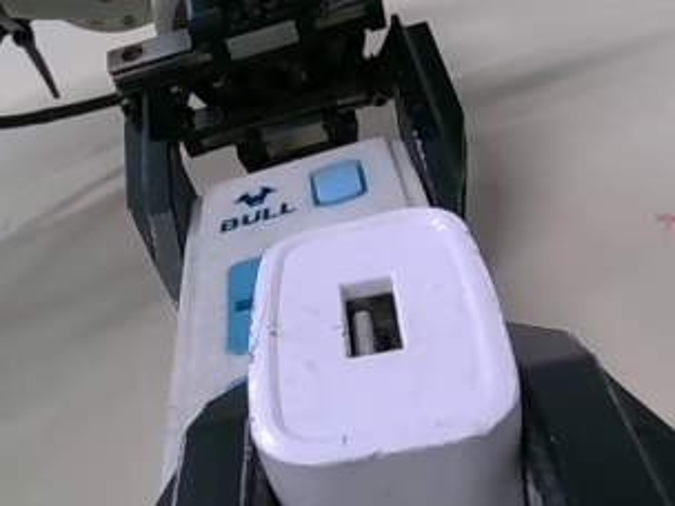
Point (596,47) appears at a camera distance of 0.310 m.
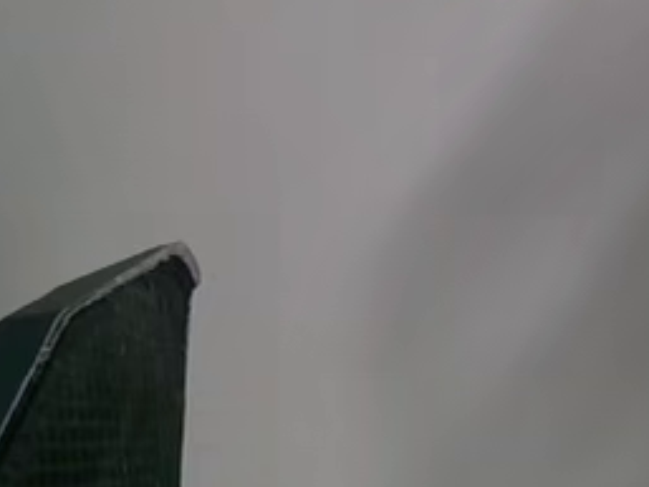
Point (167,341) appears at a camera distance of 0.099 m.
